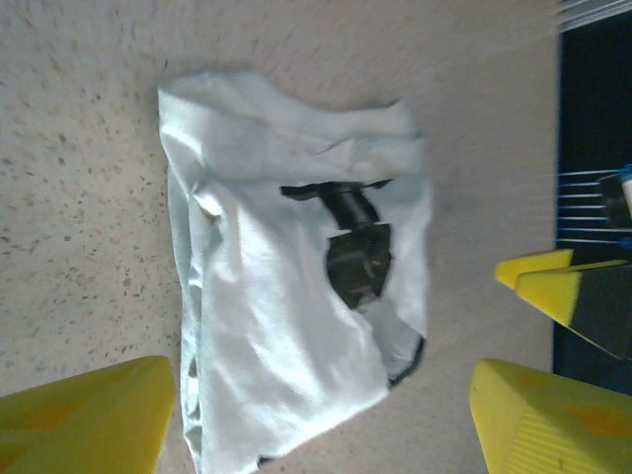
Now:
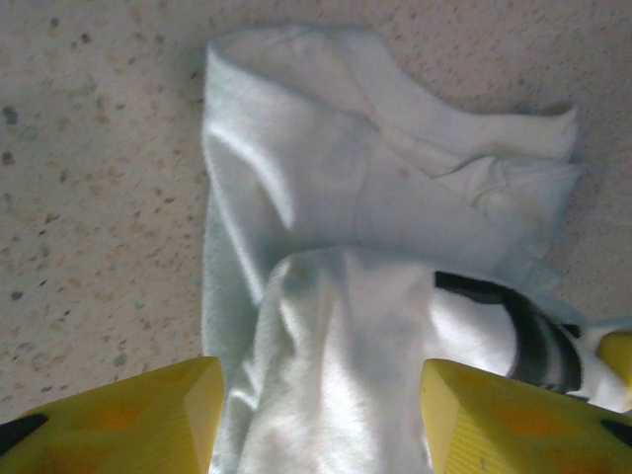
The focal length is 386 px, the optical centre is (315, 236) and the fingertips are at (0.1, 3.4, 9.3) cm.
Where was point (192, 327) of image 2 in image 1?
[169, 262]
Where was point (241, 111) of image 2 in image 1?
[178, 118]
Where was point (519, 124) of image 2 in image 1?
[367, 115]
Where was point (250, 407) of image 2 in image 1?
[199, 287]
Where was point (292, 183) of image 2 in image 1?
[215, 155]
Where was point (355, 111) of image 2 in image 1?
[251, 116]
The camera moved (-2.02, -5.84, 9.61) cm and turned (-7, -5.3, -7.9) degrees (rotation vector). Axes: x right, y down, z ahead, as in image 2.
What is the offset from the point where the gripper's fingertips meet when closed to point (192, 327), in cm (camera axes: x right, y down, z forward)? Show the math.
In image 1: (169, 262)
Lens distortion: small
Without the rotation = (169, 262) rotated by (7, 5.3, 7.9) degrees = (209, 197)
Disparity in y = 197 - 327 = -130 px
Pixels from centre = 197 - 236 = -39 px
Depth = (focal length * move down - pixels from centre * move ahead) / disparity = (386 * (-5.84) - (-39) * 9.61) / (-130) = (-2254.24 - (-374.79)) / (-130) = -1879.45 / (-130) = 14.5 cm
Right of the camera = (x - centre x) * depth / focal length = (192 - 315) * 14.5 / 386 = -4.6 cm
Down from the camera = (y - centre y) * depth / focal length = (327 - 236) * 14.5 / 386 = 3.4 cm
Offset = (right, down, depth) - fingertips = (-4.6, 3.4, 14.5) - (0.1, 3.4, 9.3) = (-4.7, 0.0, 5.2) cm
Between the fingers? no
